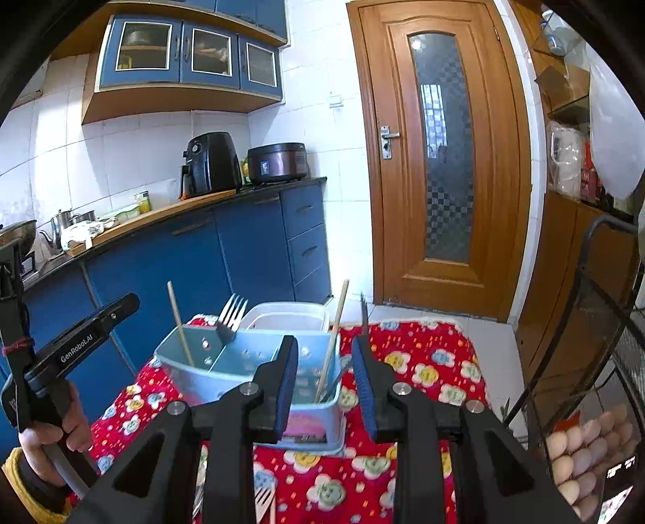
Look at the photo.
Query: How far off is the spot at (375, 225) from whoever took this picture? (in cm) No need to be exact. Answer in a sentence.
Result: Along the camera's viewing axis, the spot at (375, 225) is 133 cm out.
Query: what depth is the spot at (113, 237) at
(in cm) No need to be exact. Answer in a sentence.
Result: Seen from the camera, the spot at (113, 237) lies at a depth of 44 cm.
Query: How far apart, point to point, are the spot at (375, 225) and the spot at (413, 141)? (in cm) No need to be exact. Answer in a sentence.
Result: In the real scene, the spot at (375, 225) and the spot at (413, 141) are separated by 51 cm, point to point.
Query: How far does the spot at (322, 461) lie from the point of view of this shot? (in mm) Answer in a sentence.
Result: From where the picture was taken, the spot at (322, 461) is about 211 mm away.
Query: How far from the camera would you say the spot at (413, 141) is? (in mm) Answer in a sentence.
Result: The estimated depth of the spot at (413, 141) from the camera is 1035 mm.
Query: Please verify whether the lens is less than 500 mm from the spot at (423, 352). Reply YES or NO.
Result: YES
